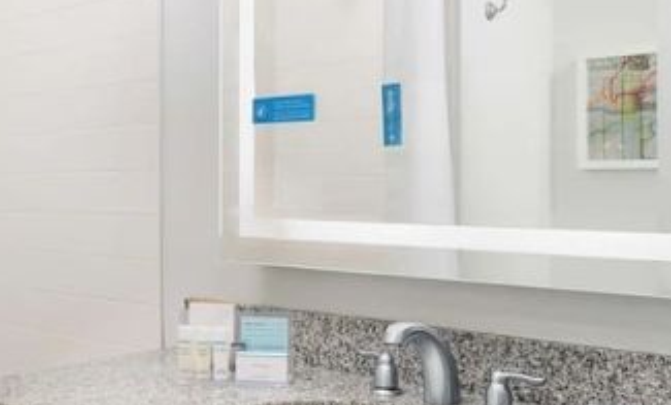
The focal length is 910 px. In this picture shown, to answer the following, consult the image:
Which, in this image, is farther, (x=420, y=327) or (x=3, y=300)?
(x=3, y=300)

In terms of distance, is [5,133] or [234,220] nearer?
[234,220]

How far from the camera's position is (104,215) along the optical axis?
2052 mm

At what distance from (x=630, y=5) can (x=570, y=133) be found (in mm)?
191

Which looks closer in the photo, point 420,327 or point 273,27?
point 420,327

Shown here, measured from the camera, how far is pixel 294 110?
1.70 m

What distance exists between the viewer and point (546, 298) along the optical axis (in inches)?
56.7

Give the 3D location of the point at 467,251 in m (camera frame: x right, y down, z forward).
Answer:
(0.20, 0.08, 1.48)

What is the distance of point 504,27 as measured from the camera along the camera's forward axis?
1.45 m

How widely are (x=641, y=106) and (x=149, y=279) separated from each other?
42.5 inches

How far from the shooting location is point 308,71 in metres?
1.68

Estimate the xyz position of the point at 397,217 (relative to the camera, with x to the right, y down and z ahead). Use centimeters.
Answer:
(10, 3, 157)

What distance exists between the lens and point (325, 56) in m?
1.66

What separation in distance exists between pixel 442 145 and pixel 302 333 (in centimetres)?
43

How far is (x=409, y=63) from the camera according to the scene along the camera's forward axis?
1.55 meters

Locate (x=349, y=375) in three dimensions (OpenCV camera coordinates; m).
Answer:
(0.02, 0.30, 1.61)

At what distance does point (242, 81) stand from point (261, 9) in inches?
5.5

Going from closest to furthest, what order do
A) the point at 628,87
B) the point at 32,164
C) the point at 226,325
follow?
1. the point at 628,87
2. the point at 226,325
3. the point at 32,164

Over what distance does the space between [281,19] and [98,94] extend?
58 centimetres

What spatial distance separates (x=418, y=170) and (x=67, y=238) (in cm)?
99

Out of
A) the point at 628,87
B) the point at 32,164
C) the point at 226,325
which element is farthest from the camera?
the point at 32,164

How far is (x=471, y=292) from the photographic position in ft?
4.94

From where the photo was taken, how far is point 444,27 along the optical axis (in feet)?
4.98
